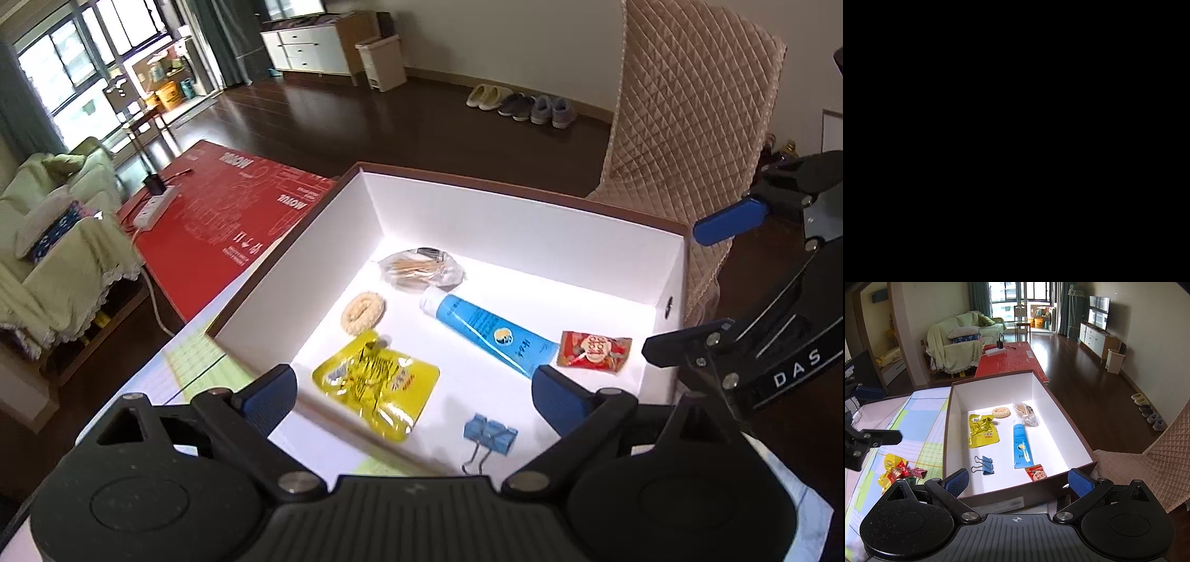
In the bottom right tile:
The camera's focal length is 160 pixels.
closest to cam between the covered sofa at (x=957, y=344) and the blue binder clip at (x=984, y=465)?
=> blue binder clip
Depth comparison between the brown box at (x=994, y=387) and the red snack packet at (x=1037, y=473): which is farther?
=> brown box
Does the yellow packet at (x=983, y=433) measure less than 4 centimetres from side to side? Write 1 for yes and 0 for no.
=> 0
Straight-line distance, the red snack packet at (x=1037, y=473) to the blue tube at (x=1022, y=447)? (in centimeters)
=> 8.4
